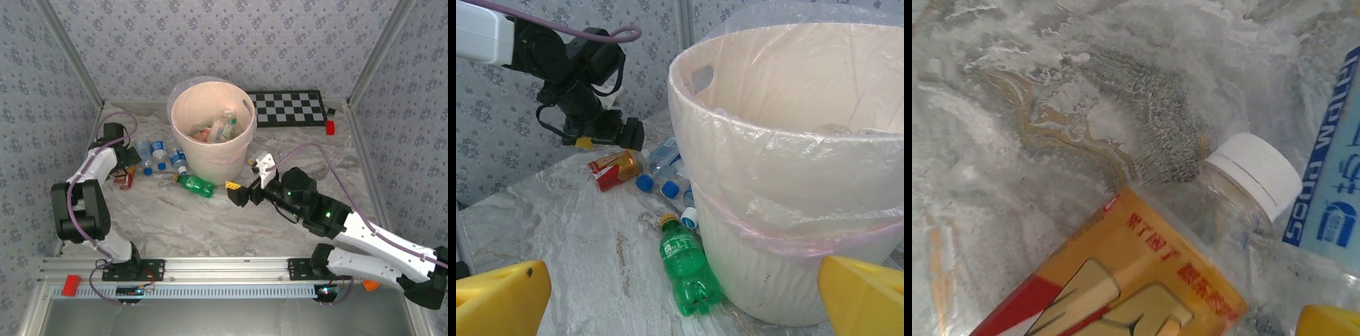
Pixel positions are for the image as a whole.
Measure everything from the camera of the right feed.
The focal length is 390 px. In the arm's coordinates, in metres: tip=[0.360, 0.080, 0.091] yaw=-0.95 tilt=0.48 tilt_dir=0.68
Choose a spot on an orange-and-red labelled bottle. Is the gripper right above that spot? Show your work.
Orange-and-red labelled bottle: pixel (1098, 332)
Going straight down, the gripper lands at: (1100, 310)
Gap right in the picture: about 0.000 m
Gap up in the picture: about -0.006 m
Picture right, in the arm's axes = (cos(yaw), sin(yaw)) = (cos(-0.95), sin(-0.95)) = (0.582, -0.813)
Picture up, in the arm's axes = (-sin(yaw), cos(yaw)) = (0.813, 0.582)
Move = gap right * picture right + gap up * picture up = 0.000 * (0.582, -0.813) + (-0.006) * (0.813, 0.582) = (-0.005, -0.003) m
Goal = tip + move = (0.360, 0.080) + (-0.005, -0.003) = (0.355, 0.077) m
Distance to move = sqrt((-0.005)^2 + (-0.003)^2) = 0.006 m
Lined up (within 0.02 m)? 0.006 < 0.02, so yes
